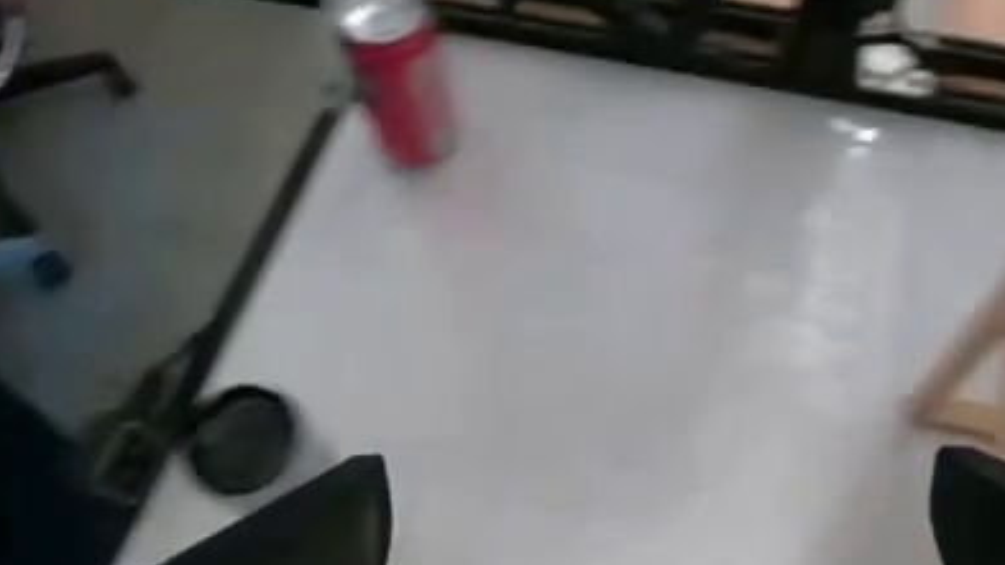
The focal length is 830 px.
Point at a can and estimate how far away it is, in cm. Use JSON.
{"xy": [384, 16], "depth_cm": 53.7}
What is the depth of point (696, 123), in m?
0.654
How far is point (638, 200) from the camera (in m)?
0.620
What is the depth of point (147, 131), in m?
1.731
